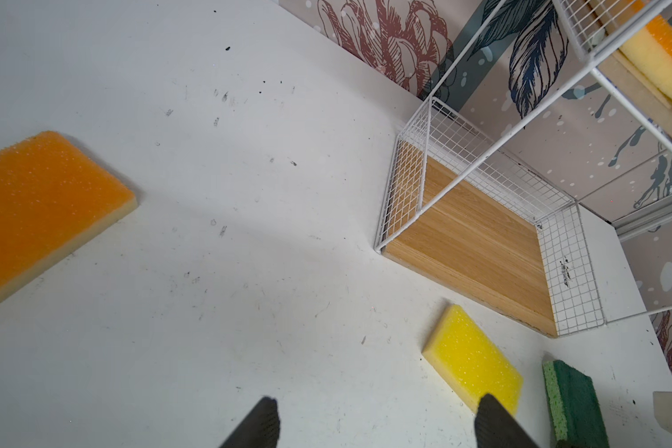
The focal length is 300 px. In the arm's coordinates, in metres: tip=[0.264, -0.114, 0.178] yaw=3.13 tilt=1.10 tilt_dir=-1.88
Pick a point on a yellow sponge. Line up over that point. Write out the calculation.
Yellow sponge: at (465, 357)
Going straight down, the gripper lands at: (254, 426)
Offset right in the image ≈ 0.197 m
Offset up in the image ≈ 0.058 m
Image right, in the arm's axes = (cos(yaw), sin(yaw)) = (cos(3.13), sin(3.13)) = (-1.000, 0.012)
Image up, in the arm's axes = (-sin(yaw), cos(yaw)) = (-0.012, -1.000)
Move = offset right × image right + offset up × image up = 0.197 × (-1.000, 0.012) + 0.058 × (-0.012, -1.000) = (-0.198, -0.056) m
Target = tip + move = (0.264, -0.114) + (-0.198, -0.056) = (0.066, -0.170) m
Distance to move = √((-0.198)² + (-0.056)²) = 0.206 m
Lined up before moving (within 0.02 m)? 0.206 ≥ 0.02, so no
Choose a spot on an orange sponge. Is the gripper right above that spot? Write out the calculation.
Orange sponge: at (34, 199)
Going straight down, the gripper lands at: (254, 426)
Offset right in the image ≈ -0.164 m
Offset up in the image ≈ 0.117 m
Image right, in the arm's axes = (cos(yaw), sin(yaw)) = (cos(3.13), sin(3.13)) = (-1.000, 0.012)
Image up, in the arm's axes = (-sin(yaw), cos(yaw)) = (-0.012, -1.000)
Move = offset right × image right + offset up × image up = -0.164 × (-1.000, 0.012) + 0.117 × (-0.012, -1.000) = (0.163, -0.119) m
Target = tip + move = (0.264, -0.114) + (0.163, -0.119) = (0.427, -0.233) m
Distance to move = √(0.163² + (-0.119)²) = 0.202 m
Lined up (within 0.02 m)? 0.202 ≥ 0.02, so no
